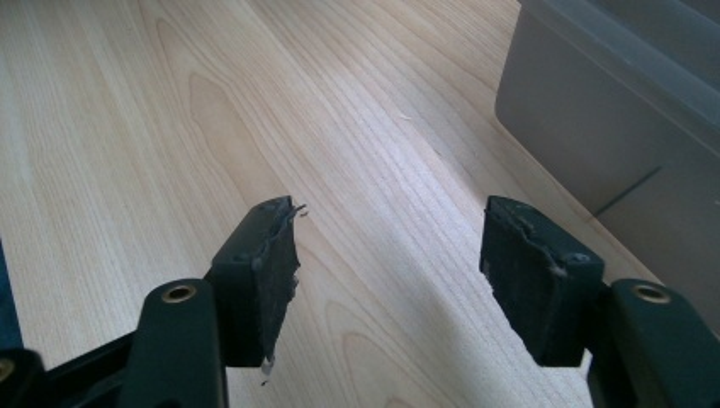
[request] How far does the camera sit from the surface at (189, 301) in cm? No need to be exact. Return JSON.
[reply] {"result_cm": 7}
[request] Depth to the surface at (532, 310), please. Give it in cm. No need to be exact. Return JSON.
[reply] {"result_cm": 8}
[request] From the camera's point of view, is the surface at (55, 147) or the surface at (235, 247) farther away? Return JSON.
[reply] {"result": "surface at (55, 147)"}
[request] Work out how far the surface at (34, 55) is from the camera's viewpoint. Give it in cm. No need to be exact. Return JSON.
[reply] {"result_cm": 24}
